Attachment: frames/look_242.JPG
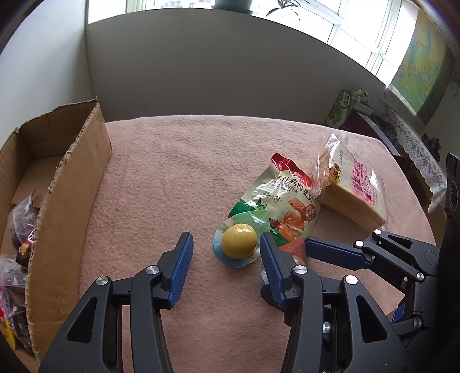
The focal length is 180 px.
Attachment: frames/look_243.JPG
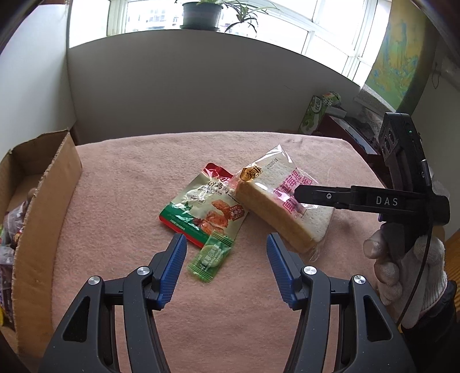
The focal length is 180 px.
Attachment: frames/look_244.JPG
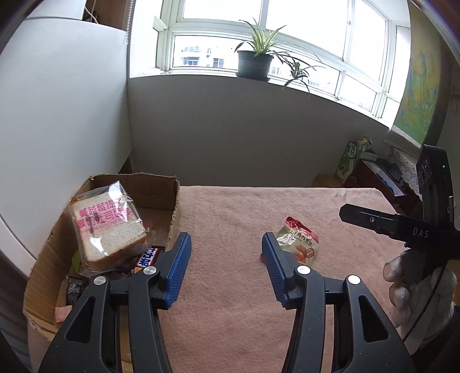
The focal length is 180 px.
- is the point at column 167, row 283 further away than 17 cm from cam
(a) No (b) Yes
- (a) No
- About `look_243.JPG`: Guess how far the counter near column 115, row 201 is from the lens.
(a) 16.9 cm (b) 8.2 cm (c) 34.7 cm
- (a) 16.9 cm
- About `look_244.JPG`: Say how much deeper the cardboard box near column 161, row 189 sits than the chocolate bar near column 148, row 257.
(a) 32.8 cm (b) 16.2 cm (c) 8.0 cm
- (c) 8.0 cm
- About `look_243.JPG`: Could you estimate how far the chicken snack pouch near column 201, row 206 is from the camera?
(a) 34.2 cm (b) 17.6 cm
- (b) 17.6 cm
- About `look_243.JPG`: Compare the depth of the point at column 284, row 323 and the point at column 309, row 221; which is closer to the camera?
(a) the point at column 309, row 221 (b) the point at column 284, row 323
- (b) the point at column 284, row 323
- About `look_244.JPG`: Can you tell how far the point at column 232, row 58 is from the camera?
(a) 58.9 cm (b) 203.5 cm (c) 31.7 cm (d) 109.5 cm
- (d) 109.5 cm
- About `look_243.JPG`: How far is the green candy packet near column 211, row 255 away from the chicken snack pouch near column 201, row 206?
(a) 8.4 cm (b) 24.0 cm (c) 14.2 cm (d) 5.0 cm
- (d) 5.0 cm
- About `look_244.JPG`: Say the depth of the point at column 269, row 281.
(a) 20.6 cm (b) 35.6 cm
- (a) 20.6 cm
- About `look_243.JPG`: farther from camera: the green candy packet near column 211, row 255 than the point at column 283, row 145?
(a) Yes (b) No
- (b) No
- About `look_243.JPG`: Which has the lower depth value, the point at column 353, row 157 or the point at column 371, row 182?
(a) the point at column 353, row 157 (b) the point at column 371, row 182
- (b) the point at column 371, row 182
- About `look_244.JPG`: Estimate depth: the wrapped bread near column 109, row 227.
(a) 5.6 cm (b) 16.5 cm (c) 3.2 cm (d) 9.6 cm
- (b) 16.5 cm
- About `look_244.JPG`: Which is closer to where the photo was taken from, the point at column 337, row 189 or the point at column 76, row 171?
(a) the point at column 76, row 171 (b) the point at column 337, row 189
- (a) the point at column 76, row 171
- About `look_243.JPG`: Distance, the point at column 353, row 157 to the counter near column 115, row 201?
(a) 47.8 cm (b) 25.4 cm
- (a) 47.8 cm
